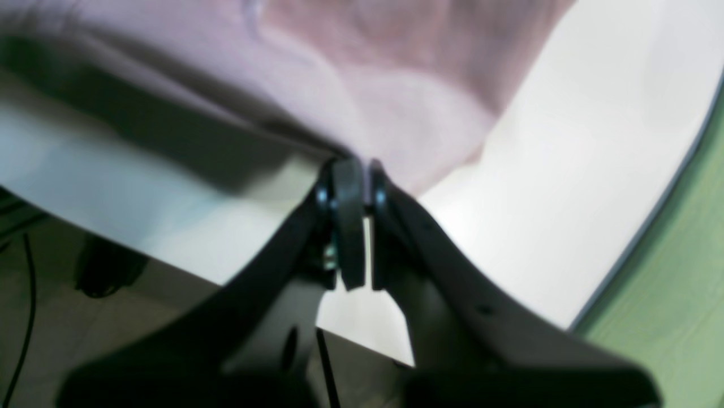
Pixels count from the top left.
What's the range from the camera to the spot at pixel (265,228)?
1: 2.5 cm
2: 15.0 cm
3: 4.5 cm
4: 8.2 cm
2
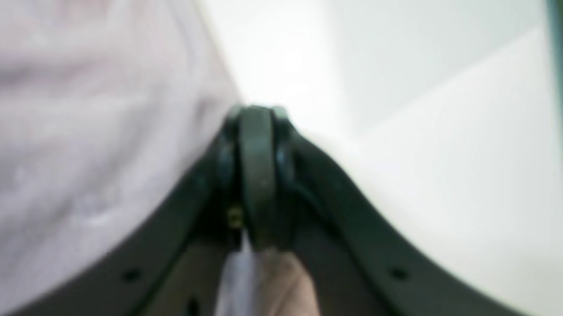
What's the range from the camera to the spot at pixel (118,287)?
1: 5.5 cm
2: 8.3 cm
1
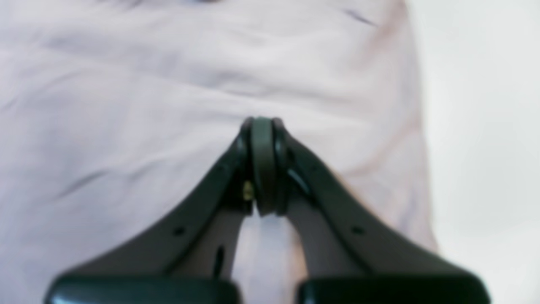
What's the range from the camera to the spot at pixel (438,153)?
1: 12.9 cm
2: 27.8 cm
1
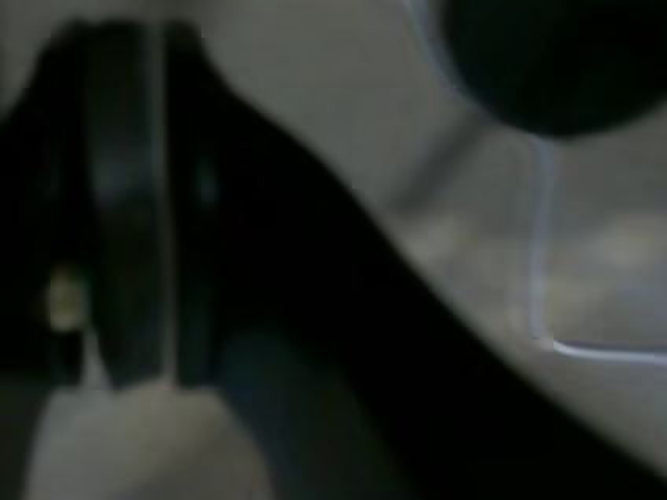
What's the range from the camera to the spot at pixel (664,345)?
1: 129.7 cm
2: 88.4 cm
3: 60.3 cm
2
